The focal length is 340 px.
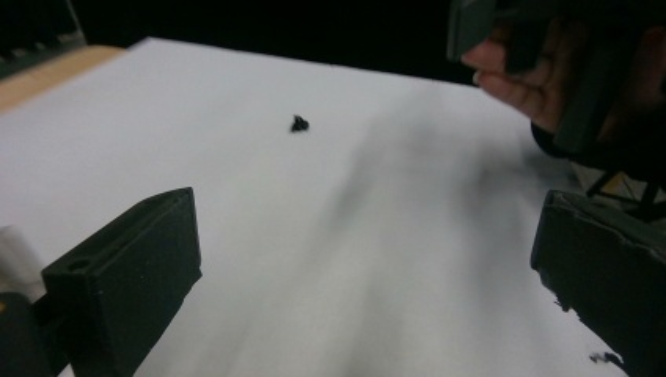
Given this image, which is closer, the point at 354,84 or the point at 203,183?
the point at 203,183

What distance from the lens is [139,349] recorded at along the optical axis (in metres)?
0.065

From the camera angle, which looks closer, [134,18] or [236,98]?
[236,98]

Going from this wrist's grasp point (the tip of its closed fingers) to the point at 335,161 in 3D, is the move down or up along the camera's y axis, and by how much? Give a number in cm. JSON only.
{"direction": "up", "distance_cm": 3.1}

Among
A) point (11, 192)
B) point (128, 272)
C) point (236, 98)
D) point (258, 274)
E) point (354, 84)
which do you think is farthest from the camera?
point (354, 84)

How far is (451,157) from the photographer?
30.1cm

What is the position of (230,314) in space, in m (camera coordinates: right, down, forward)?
(-0.054, 0.067, 0.179)

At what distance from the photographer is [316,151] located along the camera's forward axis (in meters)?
0.297

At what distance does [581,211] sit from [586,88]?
17.1 cm

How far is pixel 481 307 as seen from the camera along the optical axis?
19.1 cm

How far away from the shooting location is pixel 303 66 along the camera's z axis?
1.394 feet

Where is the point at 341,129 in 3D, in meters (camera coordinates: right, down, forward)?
(0.008, -0.056, 0.325)

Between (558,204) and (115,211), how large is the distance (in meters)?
0.251

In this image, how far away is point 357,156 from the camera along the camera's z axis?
0.295 metres

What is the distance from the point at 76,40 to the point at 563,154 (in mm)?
2438

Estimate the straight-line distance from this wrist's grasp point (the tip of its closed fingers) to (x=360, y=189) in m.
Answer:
0.149

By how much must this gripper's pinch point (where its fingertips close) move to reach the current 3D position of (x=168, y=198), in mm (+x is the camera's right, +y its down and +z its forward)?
(-47, -5, -35)

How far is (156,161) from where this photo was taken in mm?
272

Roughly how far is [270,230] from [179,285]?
0.148 metres

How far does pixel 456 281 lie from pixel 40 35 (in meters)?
2.389

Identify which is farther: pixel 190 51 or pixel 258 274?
pixel 190 51

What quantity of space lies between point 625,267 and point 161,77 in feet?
1.388

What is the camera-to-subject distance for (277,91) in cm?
37.3

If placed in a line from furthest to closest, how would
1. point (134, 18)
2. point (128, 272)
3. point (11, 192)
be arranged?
point (134, 18)
point (11, 192)
point (128, 272)

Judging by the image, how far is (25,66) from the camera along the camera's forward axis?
1.663m

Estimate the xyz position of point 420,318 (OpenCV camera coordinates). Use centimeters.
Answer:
(4.7, 7.0, 18.4)

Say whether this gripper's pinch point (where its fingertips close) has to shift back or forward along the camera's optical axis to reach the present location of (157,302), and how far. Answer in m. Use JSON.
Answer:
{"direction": "back", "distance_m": 0.043}
